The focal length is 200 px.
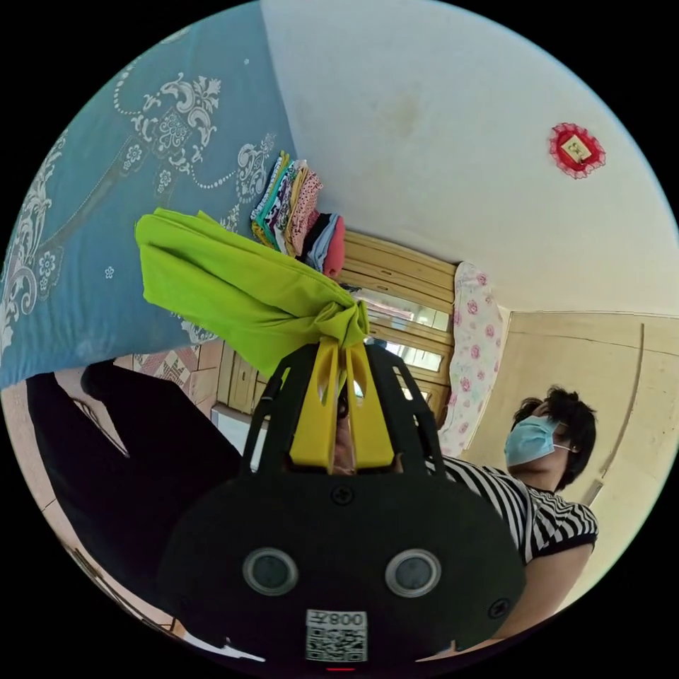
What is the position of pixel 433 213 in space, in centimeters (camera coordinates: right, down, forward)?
(69.3, -100.8, 122.1)

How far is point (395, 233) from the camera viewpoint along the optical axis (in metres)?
1.666

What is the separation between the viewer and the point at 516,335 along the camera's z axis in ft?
8.538

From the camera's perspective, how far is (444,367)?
1.963 meters

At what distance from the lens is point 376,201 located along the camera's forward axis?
4.156ft

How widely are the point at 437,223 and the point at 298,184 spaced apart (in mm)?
1178

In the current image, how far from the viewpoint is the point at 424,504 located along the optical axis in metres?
0.043

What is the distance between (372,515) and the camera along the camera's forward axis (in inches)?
1.63

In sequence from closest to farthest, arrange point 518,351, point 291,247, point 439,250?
point 291,247
point 439,250
point 518,351

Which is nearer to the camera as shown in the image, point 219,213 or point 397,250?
point 219,213

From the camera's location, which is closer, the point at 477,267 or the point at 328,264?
the point at 328,264

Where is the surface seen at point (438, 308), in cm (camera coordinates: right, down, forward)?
(100.4, -38.4, 191.8)

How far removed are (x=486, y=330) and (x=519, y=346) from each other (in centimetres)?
141.6

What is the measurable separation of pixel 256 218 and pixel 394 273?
1.454 m

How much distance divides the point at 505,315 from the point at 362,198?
10.479ft

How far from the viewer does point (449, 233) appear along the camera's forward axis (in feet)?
4.628

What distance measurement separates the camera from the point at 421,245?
5.711ft

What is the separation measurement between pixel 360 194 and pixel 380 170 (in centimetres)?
30.7

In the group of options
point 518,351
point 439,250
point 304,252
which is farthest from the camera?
point 518,351

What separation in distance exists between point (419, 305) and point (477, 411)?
1.403 m

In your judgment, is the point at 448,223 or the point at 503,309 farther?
the point at 503,309

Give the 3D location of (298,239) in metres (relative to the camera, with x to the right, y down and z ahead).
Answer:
(-0.217, -0.527, 0.891)

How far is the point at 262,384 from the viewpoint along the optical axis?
194.0cm
